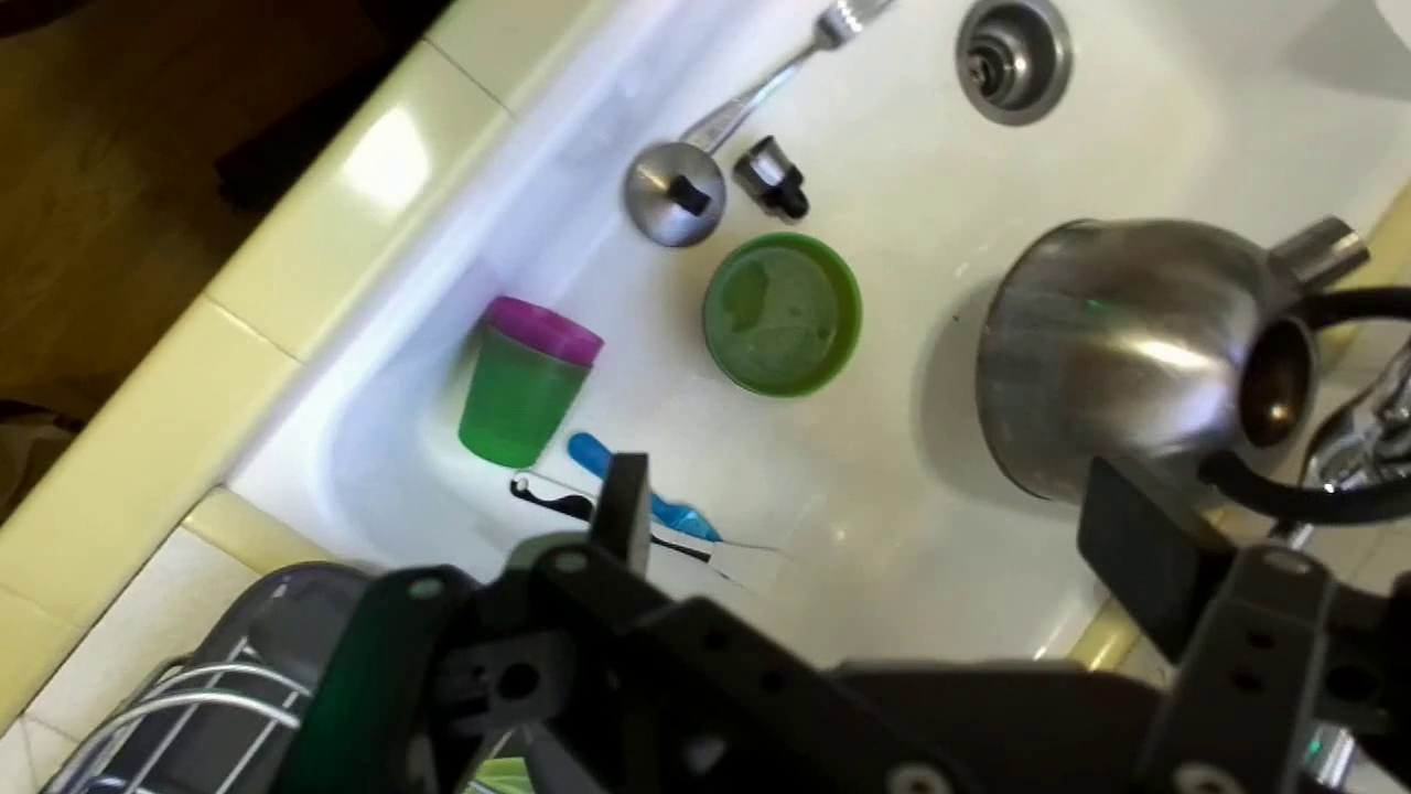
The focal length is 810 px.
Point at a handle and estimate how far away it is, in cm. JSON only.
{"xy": [1379, 503], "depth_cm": 36.4}
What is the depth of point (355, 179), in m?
0.379
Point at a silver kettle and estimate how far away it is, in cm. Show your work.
Pixel: (1149, 351)
Edges: (1193, 223), (1193, 497)
Apparent span = 497 - 223 = 274 px
Physical span ≈ 15.4 cm
Depth = focal length × physical span / apparent span = 810 × 15.4 / 274 = 45.5 cm
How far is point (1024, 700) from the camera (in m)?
0.091
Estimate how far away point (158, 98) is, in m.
1.117
